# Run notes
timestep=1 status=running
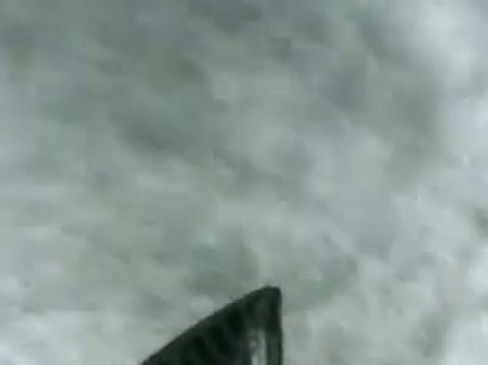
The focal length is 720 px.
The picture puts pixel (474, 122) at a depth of 13.2 centimetres.
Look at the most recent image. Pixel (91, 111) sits 14.2 centimetres from the camera.
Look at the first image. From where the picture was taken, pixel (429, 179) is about 13.8 centimetres away.
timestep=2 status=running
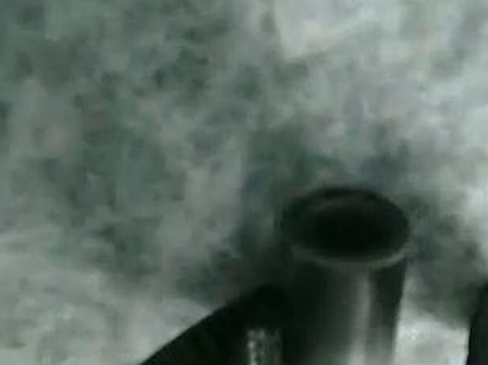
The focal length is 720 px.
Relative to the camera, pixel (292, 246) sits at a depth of 9.8 centimetres.
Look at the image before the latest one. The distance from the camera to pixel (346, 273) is 14.9 centimetres.
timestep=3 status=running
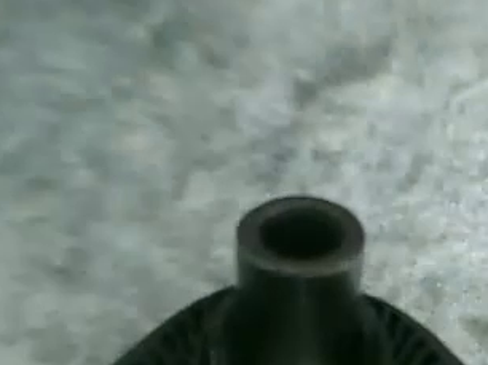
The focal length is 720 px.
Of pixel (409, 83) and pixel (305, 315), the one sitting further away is pixel (409, 83).
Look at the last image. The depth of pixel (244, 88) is 18.0 centimetres.
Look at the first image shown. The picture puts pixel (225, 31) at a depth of 13.2 centimetres.
